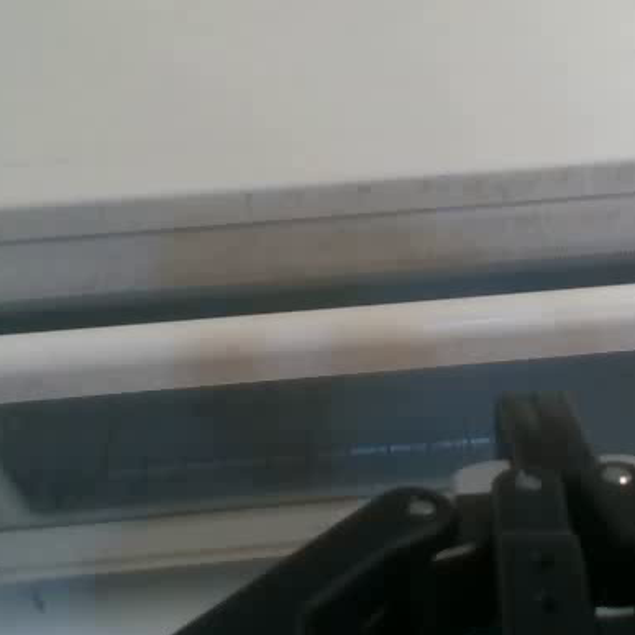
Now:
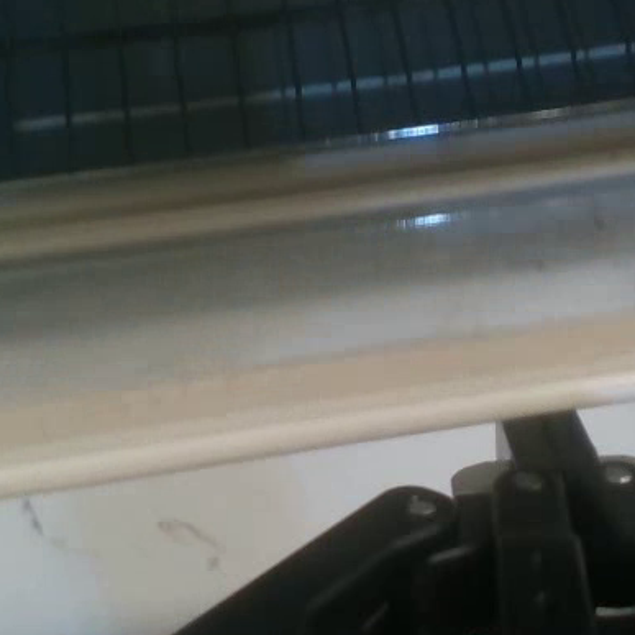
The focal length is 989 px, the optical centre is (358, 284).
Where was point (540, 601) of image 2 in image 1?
on the gripper
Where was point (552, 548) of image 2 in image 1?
on the gripper
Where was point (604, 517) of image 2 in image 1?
on the gripper
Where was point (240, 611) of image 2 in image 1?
on the gripper
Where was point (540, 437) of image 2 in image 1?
on the gripper
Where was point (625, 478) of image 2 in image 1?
on the gripper
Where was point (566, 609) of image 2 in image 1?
on the gripper
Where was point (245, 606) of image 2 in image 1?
on the gripper
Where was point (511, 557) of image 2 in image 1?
on the gripper
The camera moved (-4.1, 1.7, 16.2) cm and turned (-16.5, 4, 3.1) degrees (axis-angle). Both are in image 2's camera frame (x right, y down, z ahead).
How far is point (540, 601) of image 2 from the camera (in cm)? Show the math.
In image 1: it moves with the camera, so can't triangulate
Depth by eye ≈ 10.4 cm
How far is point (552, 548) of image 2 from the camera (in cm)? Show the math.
In image 1: it moves with the camera, so can't triangulate
Depth by eye ≈ 11.3 cm
